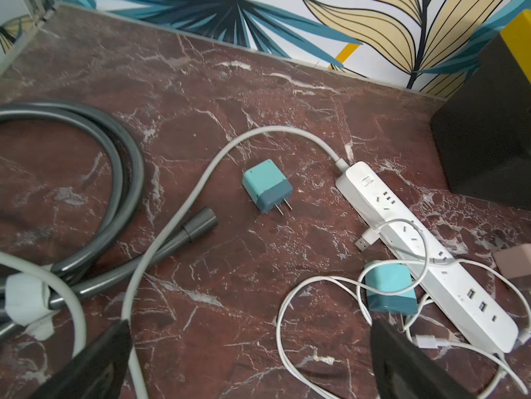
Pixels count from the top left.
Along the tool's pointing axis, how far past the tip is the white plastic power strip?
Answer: approximately 9.7 centimeters
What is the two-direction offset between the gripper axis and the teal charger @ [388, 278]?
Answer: right by 14.3 centimeters and down by 9.8 centimeters
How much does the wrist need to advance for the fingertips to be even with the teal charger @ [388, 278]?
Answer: approximately 12.1 centimeters
